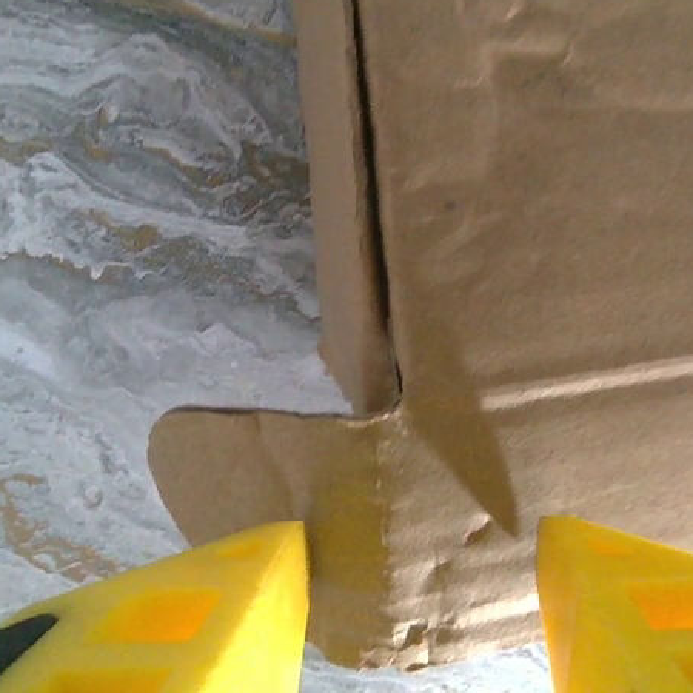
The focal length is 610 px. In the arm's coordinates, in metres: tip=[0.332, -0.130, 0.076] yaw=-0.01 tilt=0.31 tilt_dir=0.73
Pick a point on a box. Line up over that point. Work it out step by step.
Box: at (630, 378)
Where the gripper would land: (412, 533)
Gap right in the image ≈ 0.037 m
Gap up in the image ≈ 0.023 m
Image right, in the arm's axes = (cos(yaw), sin(yaw)) = (cos(-0.01), sin(-0.01)) = (1.000, -0.010)
Image up, in the arm's axes = (-sin(yaw), cos(yaw)) = (0.010, 1.000)
Move = gap right × image right + gap up × image up = 0.037 × (1.000, -0.010) + 0.023 × (0.010, 1.000) = (0.037, 0.023) m
New position = tip + move = (0.332, -0.130) + (0.037, 0.023) = (0.369, -0.107) m
Length of the move = √(0.037² + 0.023²) = 0.044 m
Lined up already (within 0.02 m)? 0.044 ≥ 0.02, so no
